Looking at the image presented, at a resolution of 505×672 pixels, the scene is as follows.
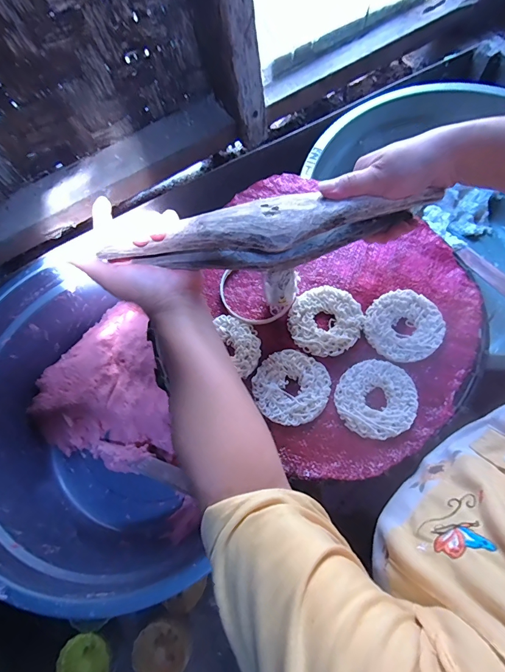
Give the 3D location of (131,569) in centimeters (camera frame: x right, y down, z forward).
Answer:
(-13.4, 25.9, 39.9)

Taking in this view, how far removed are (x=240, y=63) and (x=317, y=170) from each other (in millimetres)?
163

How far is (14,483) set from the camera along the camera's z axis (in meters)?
0.465

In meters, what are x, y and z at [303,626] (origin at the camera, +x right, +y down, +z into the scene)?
(0.025, 0.140, 0.174)

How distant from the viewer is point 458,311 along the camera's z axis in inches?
15.50

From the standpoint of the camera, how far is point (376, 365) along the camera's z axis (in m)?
0.380

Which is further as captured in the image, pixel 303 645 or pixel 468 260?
pixel 468 260

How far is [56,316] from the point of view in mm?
533

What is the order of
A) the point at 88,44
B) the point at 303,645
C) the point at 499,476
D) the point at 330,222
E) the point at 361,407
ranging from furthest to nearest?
the point at 88,44, the point at 361,407, the point at 330,222, the point at 499,476, the point at 303,645

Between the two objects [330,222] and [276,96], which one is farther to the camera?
[276,96]

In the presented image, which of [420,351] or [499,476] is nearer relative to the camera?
[499,476]

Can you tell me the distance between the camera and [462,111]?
0.536 m

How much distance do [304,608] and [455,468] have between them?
0.172 metres

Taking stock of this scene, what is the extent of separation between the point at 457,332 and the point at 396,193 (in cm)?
16.5

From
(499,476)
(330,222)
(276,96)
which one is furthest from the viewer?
(276,96)

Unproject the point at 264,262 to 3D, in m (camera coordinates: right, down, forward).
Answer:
(0.011, -0.067, 0.329)

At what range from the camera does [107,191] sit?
0.535 m

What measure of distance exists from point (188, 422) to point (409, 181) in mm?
277

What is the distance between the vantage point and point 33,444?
521 millimetres

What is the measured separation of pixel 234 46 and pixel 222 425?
0.454m

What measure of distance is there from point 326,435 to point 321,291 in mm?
158

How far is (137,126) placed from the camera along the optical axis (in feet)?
1.900

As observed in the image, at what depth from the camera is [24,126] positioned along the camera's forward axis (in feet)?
1.672
